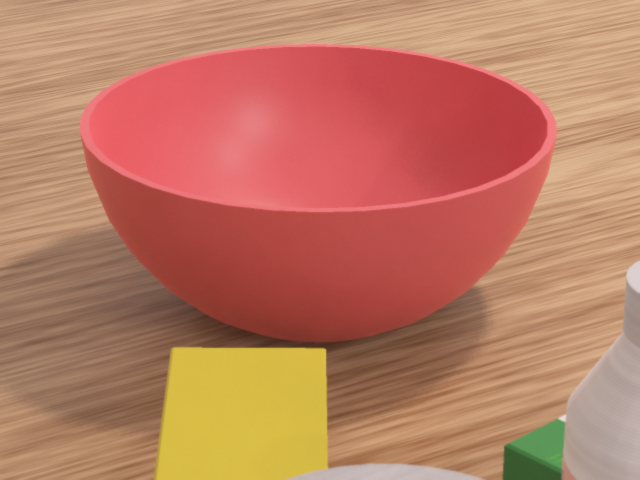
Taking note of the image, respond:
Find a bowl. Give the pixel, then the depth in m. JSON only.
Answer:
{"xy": [317, 158], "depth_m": 0.774}

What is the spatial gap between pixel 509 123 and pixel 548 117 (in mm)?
33

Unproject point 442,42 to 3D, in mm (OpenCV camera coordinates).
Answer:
(58, -93, 986)

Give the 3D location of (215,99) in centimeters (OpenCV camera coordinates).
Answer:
(-3.8, -5.2, 76.5)

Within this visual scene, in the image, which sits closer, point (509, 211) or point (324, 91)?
point (509, 211)

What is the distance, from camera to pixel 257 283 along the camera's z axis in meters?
0.648

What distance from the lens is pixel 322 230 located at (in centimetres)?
63.1

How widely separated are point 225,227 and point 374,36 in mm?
373

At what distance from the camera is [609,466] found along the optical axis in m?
0.469

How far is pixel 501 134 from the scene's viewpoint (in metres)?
0.739

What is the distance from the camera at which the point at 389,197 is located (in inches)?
30.11

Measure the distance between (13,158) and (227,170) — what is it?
0.121 metres

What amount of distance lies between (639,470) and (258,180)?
1.072 feet

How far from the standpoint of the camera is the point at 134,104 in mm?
739

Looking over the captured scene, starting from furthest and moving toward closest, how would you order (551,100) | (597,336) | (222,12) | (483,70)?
(222,12)
(551,100)
(483,70)
(597,336)

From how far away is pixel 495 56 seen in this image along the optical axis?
96.8 cm

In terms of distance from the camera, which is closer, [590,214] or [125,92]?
[125,92]

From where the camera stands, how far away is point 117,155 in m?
0.725
